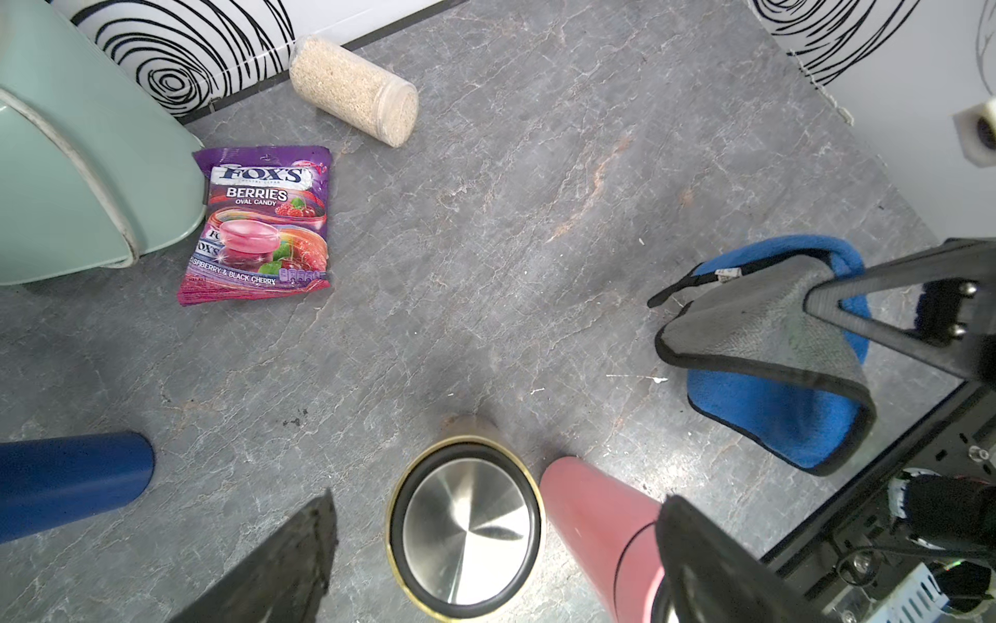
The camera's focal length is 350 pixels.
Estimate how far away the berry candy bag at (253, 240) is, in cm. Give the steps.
Physical size ≈ 16.0 cm
Edges: (253, 299), (255, 147)
Size in pixels = √((255 − 253)² + (299 − 147)²) = 152 px
Distance from the camera = focal length × physical size / size in pixels = 350 × 16.0 / 152 = 36.8 cm
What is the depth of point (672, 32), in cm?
47.9
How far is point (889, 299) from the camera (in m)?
0.416
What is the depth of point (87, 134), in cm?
25.7
